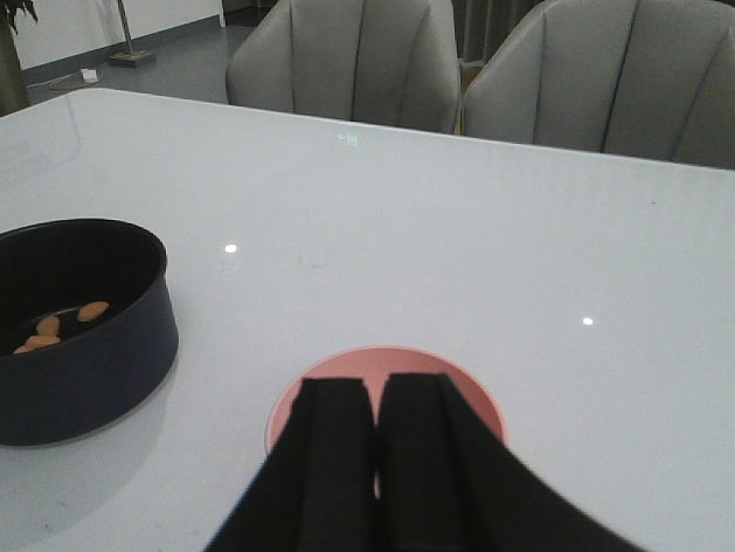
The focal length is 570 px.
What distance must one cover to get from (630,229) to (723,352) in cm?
19.4

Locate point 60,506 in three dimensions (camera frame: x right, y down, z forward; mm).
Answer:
(-186, 139, 352)

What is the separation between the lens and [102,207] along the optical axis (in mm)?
678

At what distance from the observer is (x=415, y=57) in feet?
3.55

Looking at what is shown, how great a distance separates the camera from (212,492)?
360 millimetres

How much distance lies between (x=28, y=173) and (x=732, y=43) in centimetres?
104.6

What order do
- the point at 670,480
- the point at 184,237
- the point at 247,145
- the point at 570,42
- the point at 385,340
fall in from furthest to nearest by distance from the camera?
the point at 570,42
the point at 247,145
the point at 184,237
the point at 385,340
the point at 670,480

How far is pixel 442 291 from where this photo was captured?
534 millimetres

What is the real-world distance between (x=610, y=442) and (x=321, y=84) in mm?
989

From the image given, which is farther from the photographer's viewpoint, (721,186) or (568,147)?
(568,147)

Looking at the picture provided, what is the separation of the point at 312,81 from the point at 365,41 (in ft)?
0.44

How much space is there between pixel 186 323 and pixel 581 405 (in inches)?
12.70

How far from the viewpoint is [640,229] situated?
624mm

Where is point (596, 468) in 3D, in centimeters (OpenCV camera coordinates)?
(14.6, 12.3, 37.5)

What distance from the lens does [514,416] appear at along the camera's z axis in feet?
1.34

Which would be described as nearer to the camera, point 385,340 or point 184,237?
point 385,340

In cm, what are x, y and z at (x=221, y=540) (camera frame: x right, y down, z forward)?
(-1.7, 3.1, 6.8)

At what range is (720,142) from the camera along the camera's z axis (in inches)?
35.16

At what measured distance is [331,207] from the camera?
2.216 ft

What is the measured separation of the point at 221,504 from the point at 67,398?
0.391 feet

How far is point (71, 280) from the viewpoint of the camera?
495 mm

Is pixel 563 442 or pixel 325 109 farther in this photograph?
pixel 325 109

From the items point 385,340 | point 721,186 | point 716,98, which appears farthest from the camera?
point 716,98
